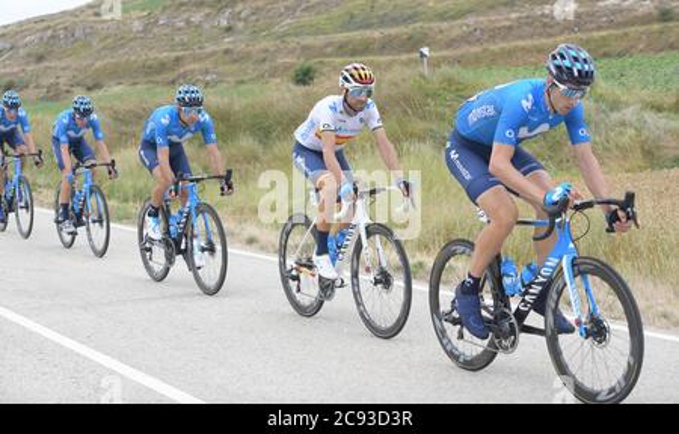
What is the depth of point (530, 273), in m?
5.957
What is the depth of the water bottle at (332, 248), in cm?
815.6
